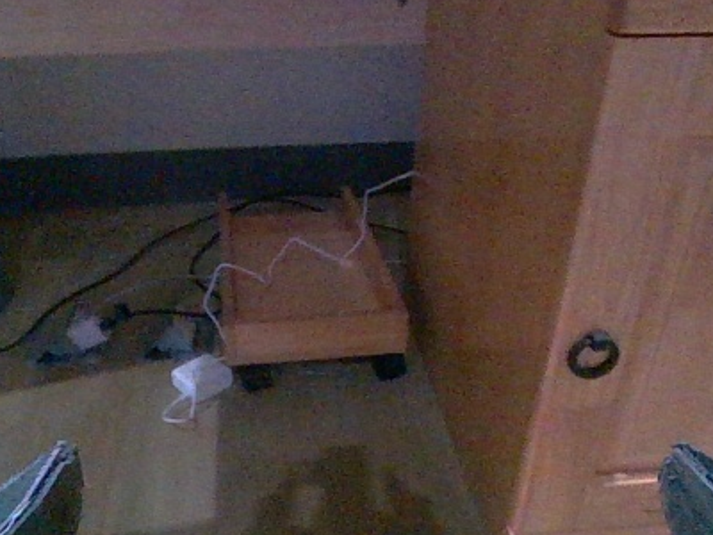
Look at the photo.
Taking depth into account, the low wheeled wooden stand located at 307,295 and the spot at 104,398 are 331 millimeters apart.
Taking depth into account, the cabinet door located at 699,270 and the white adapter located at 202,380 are 641 millimeters apart.
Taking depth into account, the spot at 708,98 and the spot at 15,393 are 895 millimeters apart.
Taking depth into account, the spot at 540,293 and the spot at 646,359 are 98 millimeters apart.
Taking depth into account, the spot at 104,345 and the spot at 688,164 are 849 millimeters apart.
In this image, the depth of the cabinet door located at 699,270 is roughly 549 millimeters.
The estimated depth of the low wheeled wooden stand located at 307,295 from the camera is 1075 millimeters.
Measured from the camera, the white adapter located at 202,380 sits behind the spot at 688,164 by 452 millimeters.
